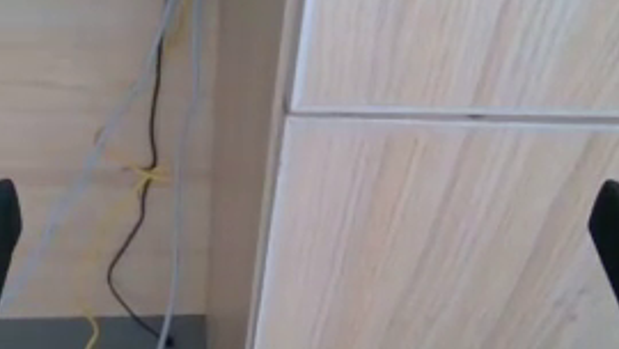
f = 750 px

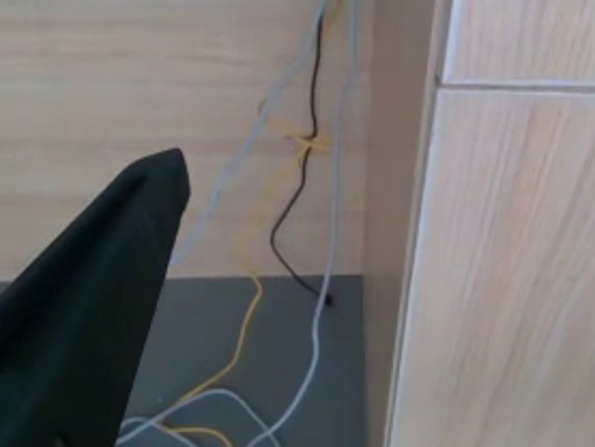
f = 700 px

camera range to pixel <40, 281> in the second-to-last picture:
115.8 cm
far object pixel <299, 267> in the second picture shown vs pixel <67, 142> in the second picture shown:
pixel <299, 267> in the second picture shown
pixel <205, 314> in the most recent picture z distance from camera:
125.3 cm
